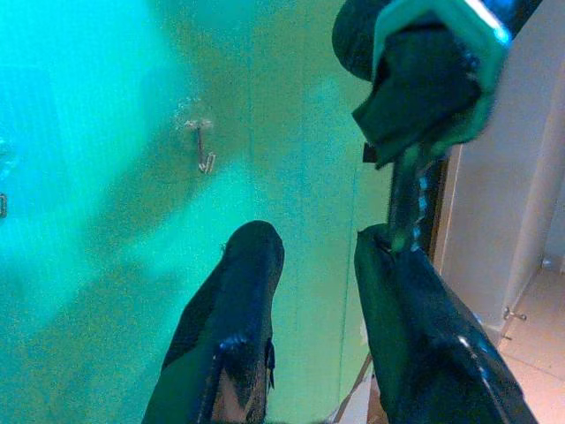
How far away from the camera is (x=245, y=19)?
203mm

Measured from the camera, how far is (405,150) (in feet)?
0.223

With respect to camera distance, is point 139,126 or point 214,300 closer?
point 214,300

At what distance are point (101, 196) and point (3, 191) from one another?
37mm

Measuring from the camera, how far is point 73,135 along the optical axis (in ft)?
0.499

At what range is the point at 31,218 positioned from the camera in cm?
14.7

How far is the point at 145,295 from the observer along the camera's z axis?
7.69 inches

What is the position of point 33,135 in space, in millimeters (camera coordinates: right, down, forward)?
(-101, -30, 141)

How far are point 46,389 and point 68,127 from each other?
0.400 ft

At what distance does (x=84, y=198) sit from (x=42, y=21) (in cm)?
7.1

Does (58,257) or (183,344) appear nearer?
(183,344)

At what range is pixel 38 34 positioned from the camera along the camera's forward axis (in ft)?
0.444

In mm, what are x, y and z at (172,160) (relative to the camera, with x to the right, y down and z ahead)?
(-60, -27, 190)

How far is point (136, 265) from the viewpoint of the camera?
0.188 metres

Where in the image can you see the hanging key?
(403,190)

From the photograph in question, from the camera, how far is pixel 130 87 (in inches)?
6.51

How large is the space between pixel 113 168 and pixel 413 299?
151mm

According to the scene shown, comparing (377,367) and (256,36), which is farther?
(256,36)
